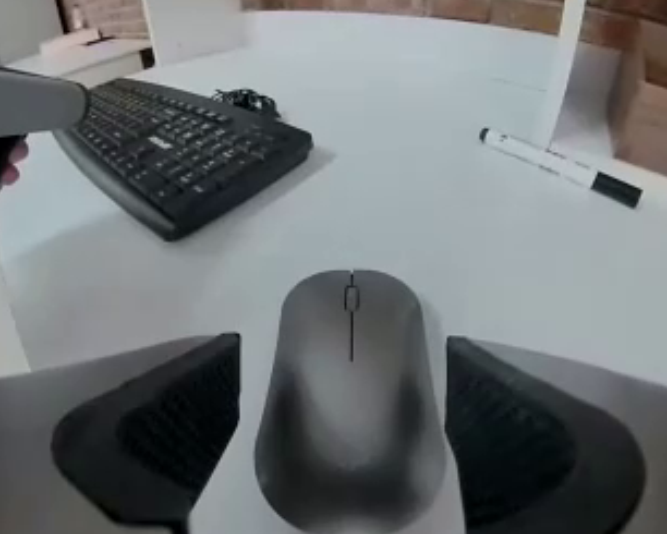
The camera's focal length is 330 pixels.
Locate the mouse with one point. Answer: (347, 389)
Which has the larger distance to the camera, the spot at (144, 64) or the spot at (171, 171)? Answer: spot at (144, 64)
